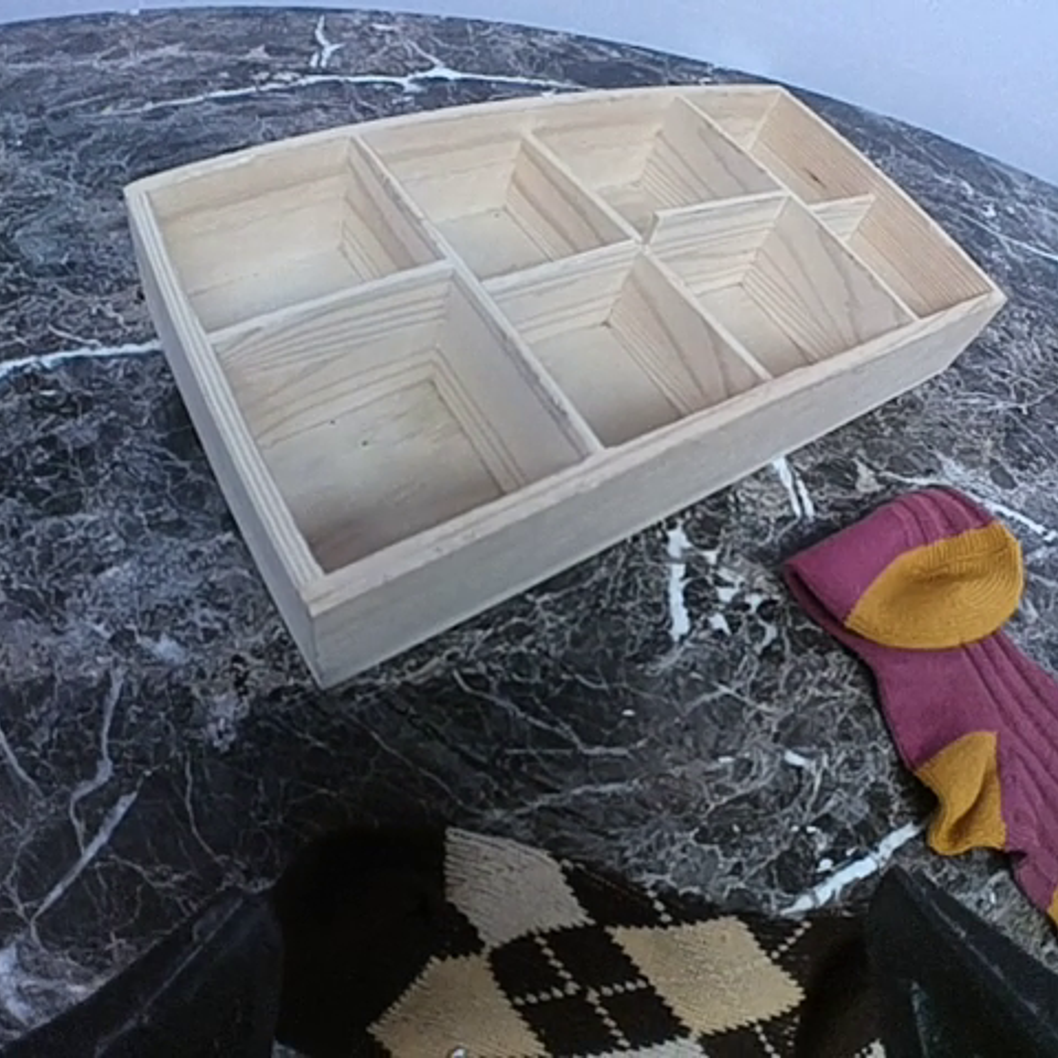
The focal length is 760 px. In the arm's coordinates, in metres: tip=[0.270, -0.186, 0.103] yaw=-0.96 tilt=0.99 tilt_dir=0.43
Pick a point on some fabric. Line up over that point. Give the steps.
Fabric: at (1026, 783)
Spot straight below the gripper: (481, 934)
Error right in the image ≈ 0.185 m
Error up in the image ≈ 0.034 m
Image right, in the arm's axes = (cos(yaw), sin(yaw)) = (cos(-0.96), sin(-0.96)) = (0.574, -0.819)
Image up, in the arm's axes = (-sin(yaw), cos(yaw)) = (0.819, 0.574)
Move = error right * image right + error up * image up = 0.185 * (0.574, -0.819) + 0.034 * (0.819, 0.574) = (0.134, -0.132) m
New position = tip + move = (0.270, -0.186) + (0.134, -0.132) = (0.404, -0.318) m
Length of the move = sqrt(0.134^2 + (-0.132)^2) = 0.188 m
Lined up already (within 0.02 m)? 0.188 >= 0.02, so no
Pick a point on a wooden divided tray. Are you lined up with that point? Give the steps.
Wooden divided tray: at (472, 340)
Spot straight below the gripper: (481, 934)
Error right in the image ≈ -0.012 m
Error up in the image ≈ 0.154 m
Image right, in the arm's axes = (cos(yaw), sin(yaw)) = (cos(-0.96), sin(-0.96)) = (0.574, -0.819)
Image up, in the arm's axes = (-sin(yaw), cos(yaw)) = (0.819, 0.574)
Move = error right * image right + error up * image up = -0.012 * (0.574, -0.819) + 0.154 * (0.819, 0.574) = (0.119, 0.098) m
New position = tip + move = (0.270, -0.186) + (0.119, 0.098) = (0.389, -0.088) m
Length of the move = sqrt(0.119^2 + 0.098^2) = 0.154 m
Lined up (within 0.02 m)? 0.154 >= 0.02, so no
